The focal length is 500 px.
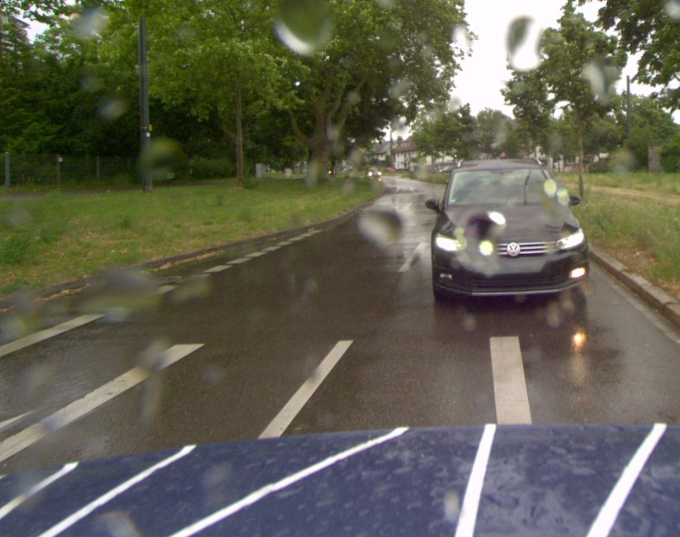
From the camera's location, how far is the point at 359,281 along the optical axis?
7.93m

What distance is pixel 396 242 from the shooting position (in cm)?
1149

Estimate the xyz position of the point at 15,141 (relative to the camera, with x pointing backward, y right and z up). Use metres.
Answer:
(-24.35, -12.32, 5.38)

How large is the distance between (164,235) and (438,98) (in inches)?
930

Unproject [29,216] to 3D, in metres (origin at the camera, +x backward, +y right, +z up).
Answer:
(-14.19, -6.71, 1.39)

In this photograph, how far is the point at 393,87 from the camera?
3511 centimetres

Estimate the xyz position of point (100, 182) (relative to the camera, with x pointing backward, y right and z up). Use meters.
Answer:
(-27.78, -10.59, 4.34)

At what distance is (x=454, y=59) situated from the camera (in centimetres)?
3165

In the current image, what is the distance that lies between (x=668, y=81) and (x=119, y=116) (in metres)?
28.3

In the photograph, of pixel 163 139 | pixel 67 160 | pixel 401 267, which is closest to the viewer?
pixel 401 267

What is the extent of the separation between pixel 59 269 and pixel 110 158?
70.4 ft

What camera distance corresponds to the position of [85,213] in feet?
49.1

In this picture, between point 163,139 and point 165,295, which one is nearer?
point 165,295

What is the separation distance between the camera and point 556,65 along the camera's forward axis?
11675mm

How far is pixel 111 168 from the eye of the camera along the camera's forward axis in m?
30.4

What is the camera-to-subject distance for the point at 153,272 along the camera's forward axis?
9.89 m

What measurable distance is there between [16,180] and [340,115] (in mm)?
15584

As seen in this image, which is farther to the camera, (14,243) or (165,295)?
(14,243)

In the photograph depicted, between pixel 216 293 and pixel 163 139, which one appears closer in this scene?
pixel 216 293

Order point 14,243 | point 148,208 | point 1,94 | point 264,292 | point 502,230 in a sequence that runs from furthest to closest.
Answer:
1. point 1,94
2. point 148,208
3. point 14,243
4. point 264,292
5. point 502,230

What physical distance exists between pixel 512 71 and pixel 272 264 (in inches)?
570

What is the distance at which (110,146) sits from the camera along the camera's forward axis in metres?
28.7

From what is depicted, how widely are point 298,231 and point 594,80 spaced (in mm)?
8876
